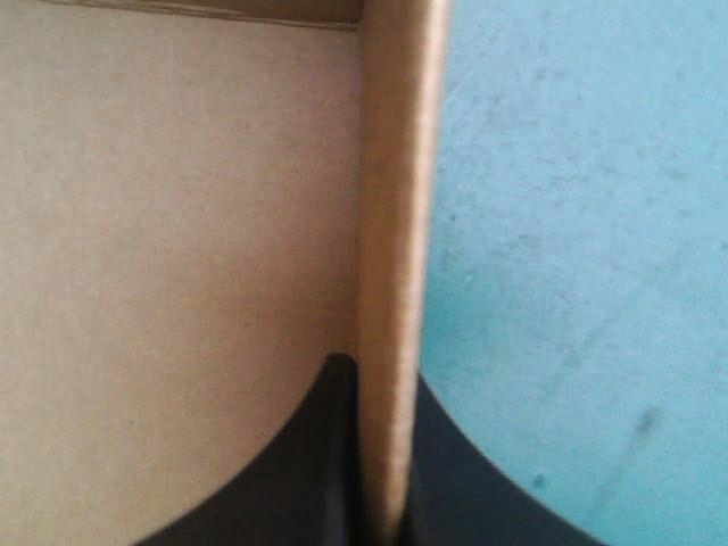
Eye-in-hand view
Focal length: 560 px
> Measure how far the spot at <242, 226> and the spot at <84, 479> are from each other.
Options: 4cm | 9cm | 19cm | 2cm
9cm
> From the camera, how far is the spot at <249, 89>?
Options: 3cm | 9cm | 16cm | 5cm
16cm
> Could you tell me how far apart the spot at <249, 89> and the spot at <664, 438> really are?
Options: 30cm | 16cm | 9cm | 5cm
16cm
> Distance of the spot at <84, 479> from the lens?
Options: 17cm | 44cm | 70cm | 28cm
17cm
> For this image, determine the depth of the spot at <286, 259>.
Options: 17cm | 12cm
17cm
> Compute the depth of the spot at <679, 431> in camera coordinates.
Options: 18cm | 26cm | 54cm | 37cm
18cm
